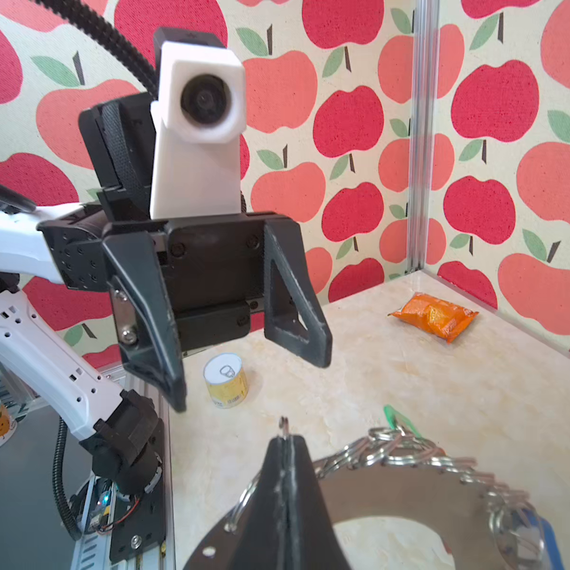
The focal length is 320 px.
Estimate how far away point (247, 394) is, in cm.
61.6
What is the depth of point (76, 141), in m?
0.579
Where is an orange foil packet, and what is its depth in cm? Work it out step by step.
Location: (433, 316)
Opposite edges: (425, 331), (441, 299)
Apparent span = √((441 − 425)² + (331 − 299)²) = 36 px
Actual span ≈ 7.7 cm
Distance = focal length × actual span / apparent span = 320 × 7.7 / 36 = 68.4 cm
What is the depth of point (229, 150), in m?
0.162
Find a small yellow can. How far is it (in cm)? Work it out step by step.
Location: (225, 379)
Opposite edges: (206, 385), (244, 375)
Apparent span = √((244 − 206)² + (385 − 375)²) = 39 px
Actual span ≈ 7.0 cm
Distance = focal length × actual span / apparent span = 320 × 7.0 / 39 = 57.4 cm
